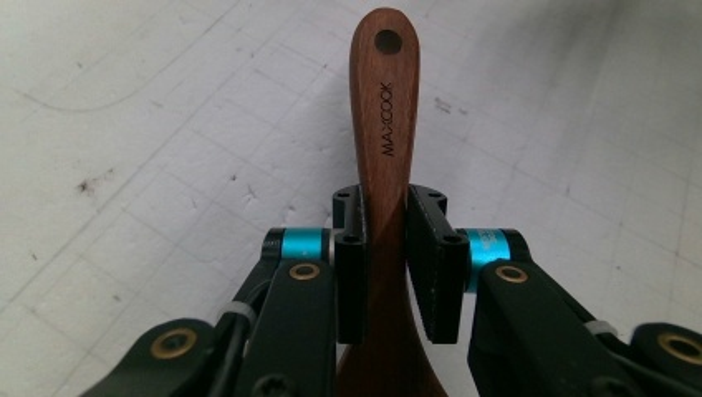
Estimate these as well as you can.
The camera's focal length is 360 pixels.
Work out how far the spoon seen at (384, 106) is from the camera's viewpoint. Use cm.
10.0 cm
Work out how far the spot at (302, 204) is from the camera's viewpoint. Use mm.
136 mm
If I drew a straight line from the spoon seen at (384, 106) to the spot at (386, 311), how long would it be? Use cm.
5.5 cm
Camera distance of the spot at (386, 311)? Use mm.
90 mm
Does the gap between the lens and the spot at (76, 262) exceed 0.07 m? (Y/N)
Y
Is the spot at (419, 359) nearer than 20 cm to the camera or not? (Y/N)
Y
